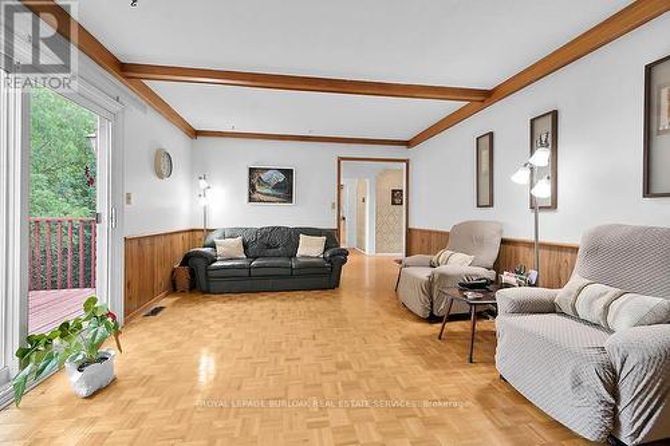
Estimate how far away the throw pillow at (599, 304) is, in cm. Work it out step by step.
Edges: (578, 316), (624, 291)
Real size ≈ 31.0 cm
Size in the image = sqrt((624 - 578)^2 + (316 - 291)^2) = 52 px
Focal length ≈ 340 px
Depth = focal length * real size / size in the image = 340 * 31.0 / 52 = 202.7 cm
